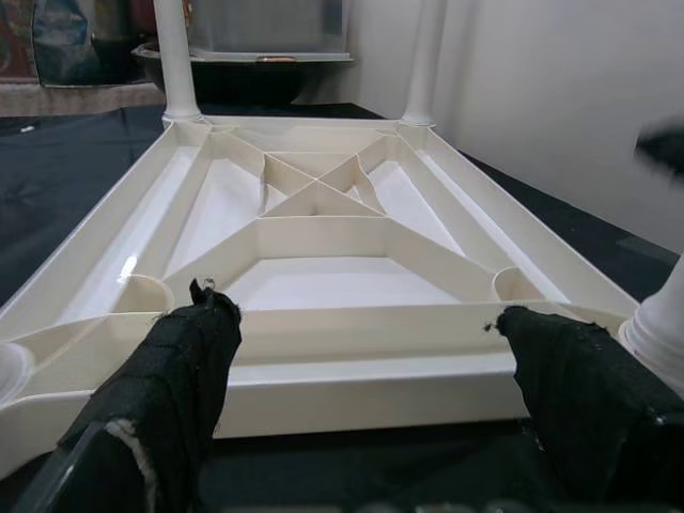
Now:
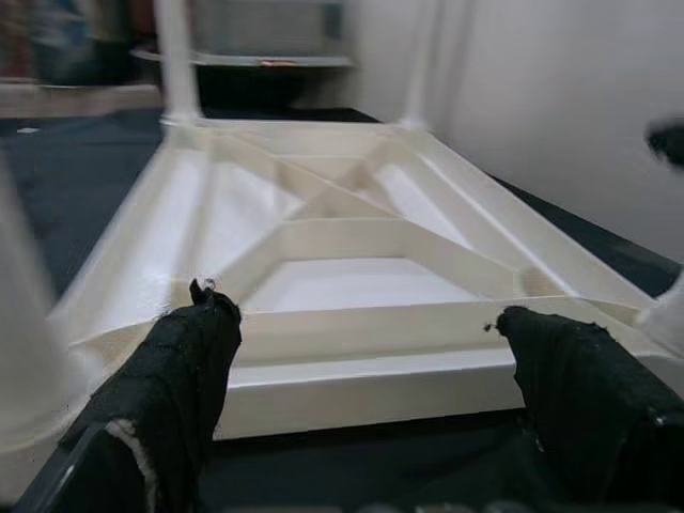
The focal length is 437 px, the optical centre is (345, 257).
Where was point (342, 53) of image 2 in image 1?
[343, 49]
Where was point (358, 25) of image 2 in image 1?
[358, 20]
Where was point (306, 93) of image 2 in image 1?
[305, 89]
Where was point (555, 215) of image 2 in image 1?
[554, 210]
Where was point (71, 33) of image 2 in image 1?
[73, 33]
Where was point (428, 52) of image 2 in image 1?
[426, 46]
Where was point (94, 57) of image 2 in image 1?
[97, 56]
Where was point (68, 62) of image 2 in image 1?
[72, 61]
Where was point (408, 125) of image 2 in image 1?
[409, 121]
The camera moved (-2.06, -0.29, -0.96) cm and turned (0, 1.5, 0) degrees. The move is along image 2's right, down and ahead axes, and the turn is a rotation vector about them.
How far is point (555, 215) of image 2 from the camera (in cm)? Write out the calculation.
Match in image 1: (554, 210)
Lens distortion: small
With the camera's turn undone = (554, 210) rotated by (0, -1.5, 0) degrees = (540, 211)
Parallax in x = 540 - 555 = -15 px
Pixels from centre = 540 - 345 = 195 px
Depth = (focal length × move right - pixels from centre × move ahead) / parallax = (437 × (-2.06) - 195 × (-0.96)) / (-15) = (-900.22 - (-187.2)) / (-15) = -713.02 / (-15) = 47.5 cm
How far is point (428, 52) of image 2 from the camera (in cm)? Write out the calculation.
Match in image 1: (426, 46)
Lens distortion: small
With the camera's turn undone = (426, 46) rotated by (0, -1.5, 0) degrees = (414, 47)
Parallax in x = 414 - 428 = -14 px
Pixels from centre = 414 - 345 = 69 px
Depth = (focal length × move right - pixels from centre × move ahead) / parallax = (437 × (-2.06) - 69 × (-0.96)) / (-14) = (-900.22 - (-66.24)) / (-14) = -833.98 / (-14) = 59.6 cm
